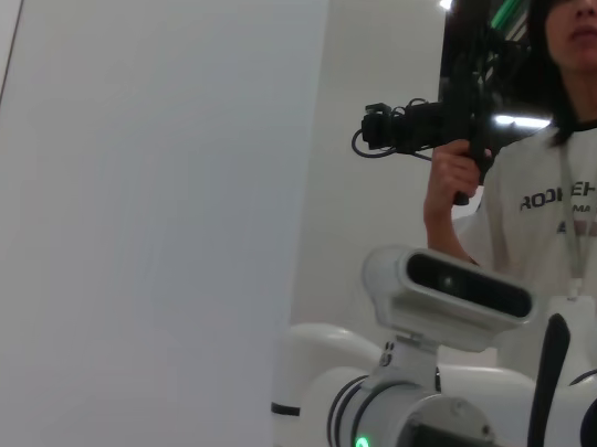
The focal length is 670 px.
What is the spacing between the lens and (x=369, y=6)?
5.361 feet

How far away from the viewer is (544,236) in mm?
1117

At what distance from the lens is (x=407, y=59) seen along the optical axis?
1.543 meters

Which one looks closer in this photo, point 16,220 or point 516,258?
point 16,220

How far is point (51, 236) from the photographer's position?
0.794m

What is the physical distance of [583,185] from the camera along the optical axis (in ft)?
3.540

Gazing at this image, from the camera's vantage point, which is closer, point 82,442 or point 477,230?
point 82,442

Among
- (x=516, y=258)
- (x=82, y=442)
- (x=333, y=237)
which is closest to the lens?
(x=82, y=442)

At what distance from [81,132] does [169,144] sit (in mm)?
105

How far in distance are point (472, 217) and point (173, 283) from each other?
65.8cm

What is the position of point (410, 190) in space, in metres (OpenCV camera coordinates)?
(0.243, -0.072, 1.455)

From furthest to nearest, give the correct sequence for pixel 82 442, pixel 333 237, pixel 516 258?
pixel 333 237 > pixel 516 258 > pixel 82 442

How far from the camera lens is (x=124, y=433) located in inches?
30.27

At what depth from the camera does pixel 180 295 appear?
2.633 ft

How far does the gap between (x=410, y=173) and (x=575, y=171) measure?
1.391 feet

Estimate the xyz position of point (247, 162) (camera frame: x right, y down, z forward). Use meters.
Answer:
(-0.065, -0.077, 0.843)

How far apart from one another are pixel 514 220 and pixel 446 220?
225mm

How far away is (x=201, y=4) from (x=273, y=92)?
14.8cm

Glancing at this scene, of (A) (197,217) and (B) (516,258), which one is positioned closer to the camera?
(A) (197,217)

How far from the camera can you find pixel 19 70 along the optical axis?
82.5 cm

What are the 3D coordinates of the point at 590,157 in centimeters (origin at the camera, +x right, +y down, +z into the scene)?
(46.5, -10.6, 107.7)

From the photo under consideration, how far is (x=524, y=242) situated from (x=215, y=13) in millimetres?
639

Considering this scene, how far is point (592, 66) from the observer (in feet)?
3.463
